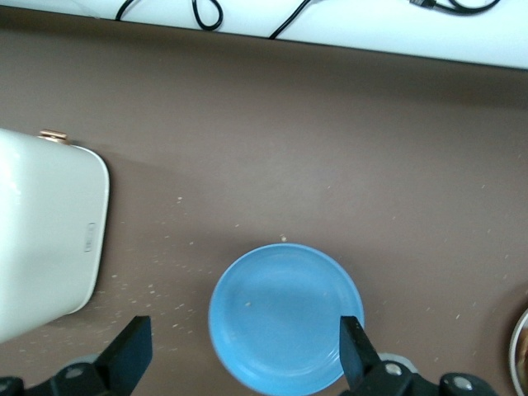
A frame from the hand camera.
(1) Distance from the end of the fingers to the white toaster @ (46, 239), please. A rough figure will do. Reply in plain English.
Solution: The white toaster @ (46, 239) lies roughly 28 centimetres from the fingertips.
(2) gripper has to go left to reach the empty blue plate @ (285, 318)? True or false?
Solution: False.
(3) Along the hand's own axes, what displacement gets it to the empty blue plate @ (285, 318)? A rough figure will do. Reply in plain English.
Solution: The fingertips will meet the empty blue plate @ (285, 318) after a gripper-frame move of 3 centimetres right, 12 centimetres down and 26 centimetres forward.
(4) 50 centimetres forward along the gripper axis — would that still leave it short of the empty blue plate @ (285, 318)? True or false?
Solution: False.
